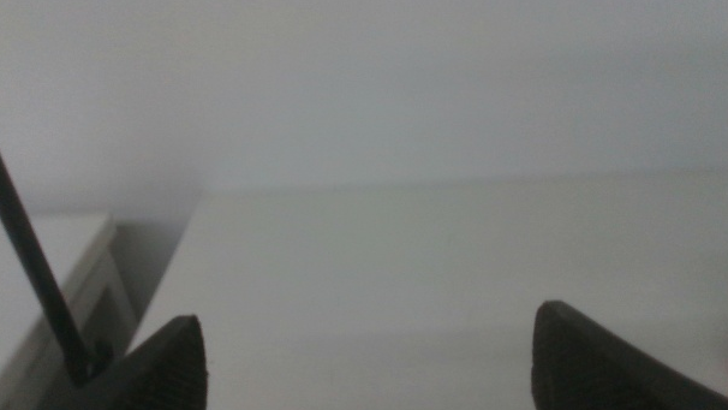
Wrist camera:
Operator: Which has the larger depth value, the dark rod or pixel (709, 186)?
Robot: pixel (709, 186)
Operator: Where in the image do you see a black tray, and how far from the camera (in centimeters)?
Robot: not in view
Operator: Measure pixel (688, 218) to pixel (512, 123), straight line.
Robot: 20.8 cm
